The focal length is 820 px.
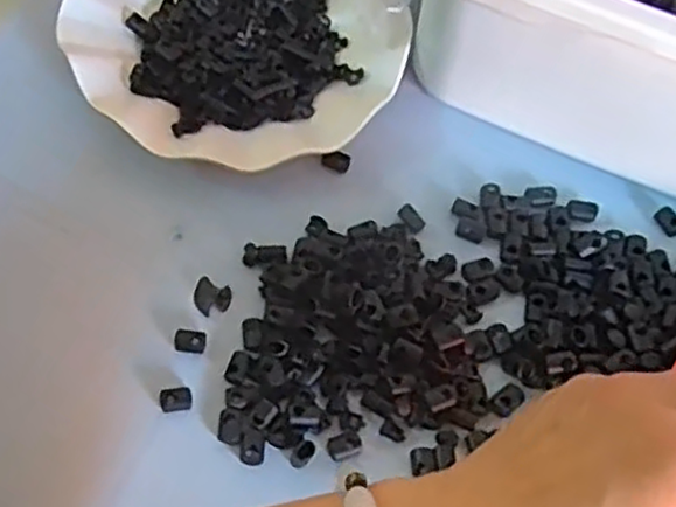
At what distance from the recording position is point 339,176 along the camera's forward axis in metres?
0.434

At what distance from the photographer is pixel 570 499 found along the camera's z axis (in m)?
0.247

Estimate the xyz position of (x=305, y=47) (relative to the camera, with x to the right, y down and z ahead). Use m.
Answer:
(-0.019, -0.115, 0.457)

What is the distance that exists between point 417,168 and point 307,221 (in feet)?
0.224

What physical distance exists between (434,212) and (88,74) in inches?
7.71

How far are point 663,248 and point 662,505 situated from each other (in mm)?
222

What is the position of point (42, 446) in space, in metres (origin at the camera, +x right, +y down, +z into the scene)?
(-0.132, 0.086, 0.352)

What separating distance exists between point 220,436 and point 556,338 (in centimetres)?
16.4

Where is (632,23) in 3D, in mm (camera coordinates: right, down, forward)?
(120, -94, 349)

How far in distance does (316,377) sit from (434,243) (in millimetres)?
96

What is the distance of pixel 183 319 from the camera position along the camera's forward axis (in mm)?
388

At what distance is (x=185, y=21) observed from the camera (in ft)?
1.502

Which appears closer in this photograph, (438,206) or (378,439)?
(378,439)

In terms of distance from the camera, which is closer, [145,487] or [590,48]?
[145,487]

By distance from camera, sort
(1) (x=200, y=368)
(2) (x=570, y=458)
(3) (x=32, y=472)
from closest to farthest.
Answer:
(2) (x=570, y=458) < (3) (x=32, y=472) < (1) (x=200, y=368)

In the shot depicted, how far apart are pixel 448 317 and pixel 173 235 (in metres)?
0.142

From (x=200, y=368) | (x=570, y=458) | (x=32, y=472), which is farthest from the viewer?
(x=200, y=368)

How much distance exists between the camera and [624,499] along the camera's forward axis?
0.797 feet

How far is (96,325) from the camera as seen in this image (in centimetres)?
37.5

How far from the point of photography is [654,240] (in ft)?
1.437

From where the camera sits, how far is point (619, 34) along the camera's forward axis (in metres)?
0.350

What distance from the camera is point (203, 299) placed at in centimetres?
39.6

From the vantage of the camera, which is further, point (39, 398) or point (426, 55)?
point (426, 55)
